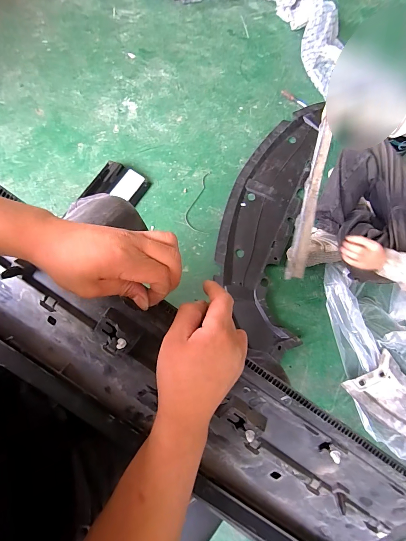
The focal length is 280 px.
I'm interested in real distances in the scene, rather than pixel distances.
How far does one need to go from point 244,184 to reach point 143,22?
3.860ft

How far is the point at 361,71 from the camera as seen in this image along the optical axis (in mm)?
1548

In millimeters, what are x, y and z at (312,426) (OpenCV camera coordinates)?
(138, 198, 361)

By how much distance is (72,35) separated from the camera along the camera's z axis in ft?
4.955

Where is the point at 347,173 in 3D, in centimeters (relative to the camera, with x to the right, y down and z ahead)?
(54.3, -36.4, 107.4)

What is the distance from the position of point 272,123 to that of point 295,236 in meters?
0.793

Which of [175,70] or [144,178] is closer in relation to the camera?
[144,178]

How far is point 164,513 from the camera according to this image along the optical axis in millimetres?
244

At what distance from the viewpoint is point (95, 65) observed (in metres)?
1.441

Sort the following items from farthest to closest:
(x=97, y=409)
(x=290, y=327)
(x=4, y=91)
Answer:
1. (x=4, y=91)
2. (x=290, y=327)
3. (x=97, y=409)

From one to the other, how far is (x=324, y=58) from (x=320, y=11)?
21.4cm

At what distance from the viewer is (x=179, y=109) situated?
1.385 metres

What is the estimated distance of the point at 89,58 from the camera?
4.768ft

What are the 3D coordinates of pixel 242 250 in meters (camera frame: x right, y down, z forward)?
(0.156, -0.082, 1.134)

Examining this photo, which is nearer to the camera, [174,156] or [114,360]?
[114,360]

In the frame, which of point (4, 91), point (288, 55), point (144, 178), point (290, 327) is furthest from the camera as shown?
point (288, 55)

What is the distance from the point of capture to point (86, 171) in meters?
1.236

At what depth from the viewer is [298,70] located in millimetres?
1480

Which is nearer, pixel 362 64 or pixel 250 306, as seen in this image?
pixel 250 306

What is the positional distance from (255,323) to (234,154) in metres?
0.767

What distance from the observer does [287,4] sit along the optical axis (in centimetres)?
162.6

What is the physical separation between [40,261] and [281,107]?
4.943 feet

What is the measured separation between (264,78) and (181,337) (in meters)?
1.637
